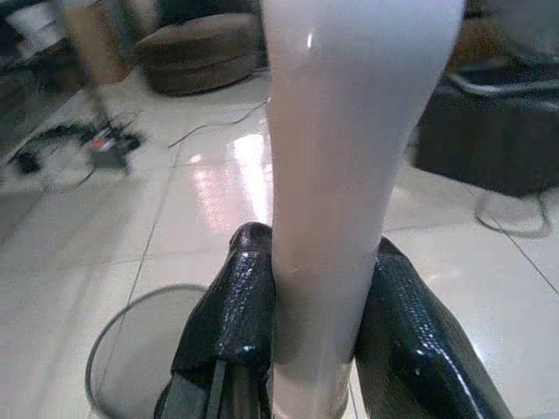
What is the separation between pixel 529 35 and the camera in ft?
2.929

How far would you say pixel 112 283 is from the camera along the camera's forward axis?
0.954 meters

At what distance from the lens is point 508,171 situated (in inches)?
40.22

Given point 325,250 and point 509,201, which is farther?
point 509,201

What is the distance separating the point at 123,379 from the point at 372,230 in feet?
2.144

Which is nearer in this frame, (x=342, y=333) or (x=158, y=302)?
(x=342, y=333)

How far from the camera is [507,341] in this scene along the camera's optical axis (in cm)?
73.9

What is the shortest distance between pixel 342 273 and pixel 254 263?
0.057 ft

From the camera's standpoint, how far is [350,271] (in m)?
0.063

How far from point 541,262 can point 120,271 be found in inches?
42.97

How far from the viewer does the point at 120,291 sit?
92.6cm

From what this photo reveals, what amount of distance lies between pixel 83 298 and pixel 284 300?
1.023m

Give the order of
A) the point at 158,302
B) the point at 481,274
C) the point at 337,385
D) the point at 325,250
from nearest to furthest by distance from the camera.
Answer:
the point at 325,250 < the point at 337,385 < the point at 158,302 < the point at 481,274

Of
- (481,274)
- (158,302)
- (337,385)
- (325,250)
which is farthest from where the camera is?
(481,274)

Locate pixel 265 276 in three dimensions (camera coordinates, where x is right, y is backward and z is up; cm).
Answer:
(-0.3, -6.7, -1.3)

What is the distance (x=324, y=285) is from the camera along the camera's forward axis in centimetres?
6.4

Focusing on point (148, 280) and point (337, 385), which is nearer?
point (337, 385)

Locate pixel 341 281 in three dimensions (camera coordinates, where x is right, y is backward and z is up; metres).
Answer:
(0.011, -0.064, -0.013)

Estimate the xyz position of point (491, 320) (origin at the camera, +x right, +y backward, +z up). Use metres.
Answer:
(0.458, -0.774, -0.244)

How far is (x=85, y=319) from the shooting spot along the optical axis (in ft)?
2.862

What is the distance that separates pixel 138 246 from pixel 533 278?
3.445 feet

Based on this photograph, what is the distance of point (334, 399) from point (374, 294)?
0.040m

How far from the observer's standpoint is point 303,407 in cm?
9.2
